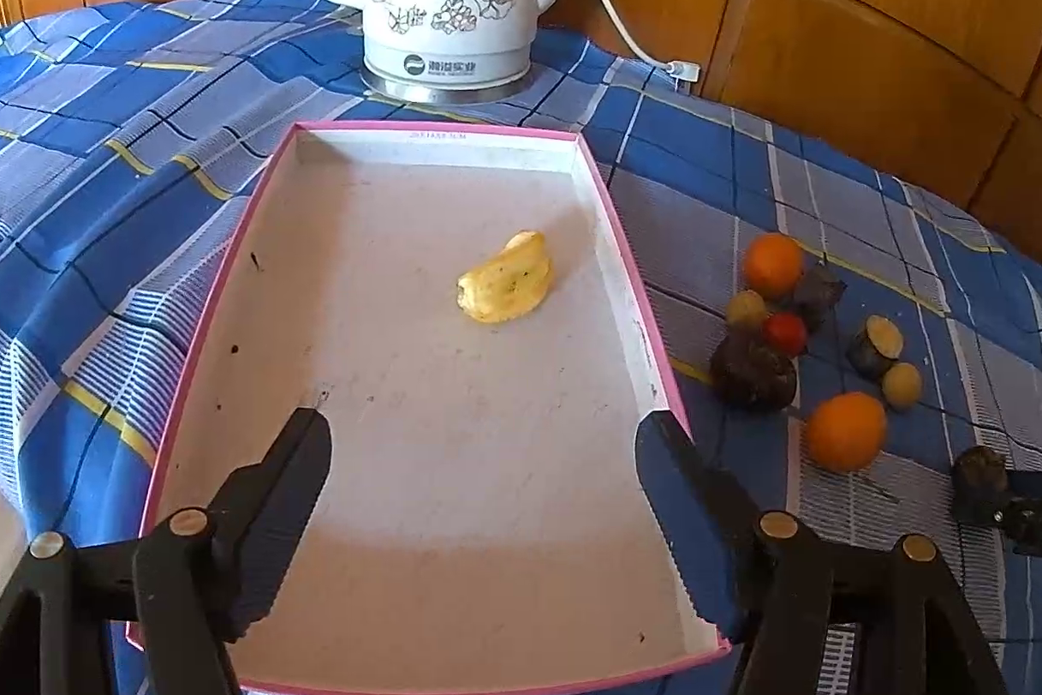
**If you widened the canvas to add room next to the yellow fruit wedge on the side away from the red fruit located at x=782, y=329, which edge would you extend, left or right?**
left

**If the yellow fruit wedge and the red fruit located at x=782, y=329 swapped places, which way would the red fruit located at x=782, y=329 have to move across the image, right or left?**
left

